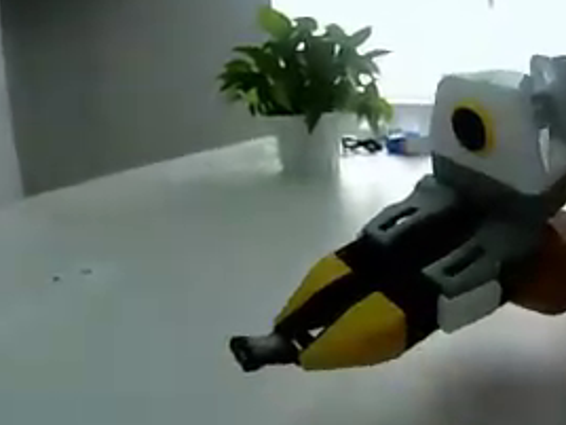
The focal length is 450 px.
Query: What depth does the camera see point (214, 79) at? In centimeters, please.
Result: about 253.5 cm
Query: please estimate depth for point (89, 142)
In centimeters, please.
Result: about 294.7 cm
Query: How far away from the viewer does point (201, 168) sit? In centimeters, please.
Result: about 116.4 cm
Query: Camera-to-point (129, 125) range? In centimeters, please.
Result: about 279.8 cm
